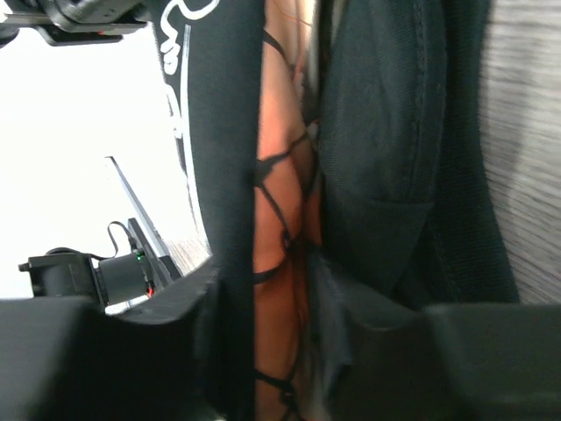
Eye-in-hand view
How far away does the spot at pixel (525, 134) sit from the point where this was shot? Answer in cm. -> 8.1 centimetres.
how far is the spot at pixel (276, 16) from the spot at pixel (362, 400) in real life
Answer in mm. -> 98 millimetres.
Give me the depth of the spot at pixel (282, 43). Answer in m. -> 0.098 metres.
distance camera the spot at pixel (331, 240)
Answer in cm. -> 11.4 centimetres.
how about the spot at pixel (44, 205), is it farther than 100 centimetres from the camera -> No.
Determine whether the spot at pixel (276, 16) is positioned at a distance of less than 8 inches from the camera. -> Yes.
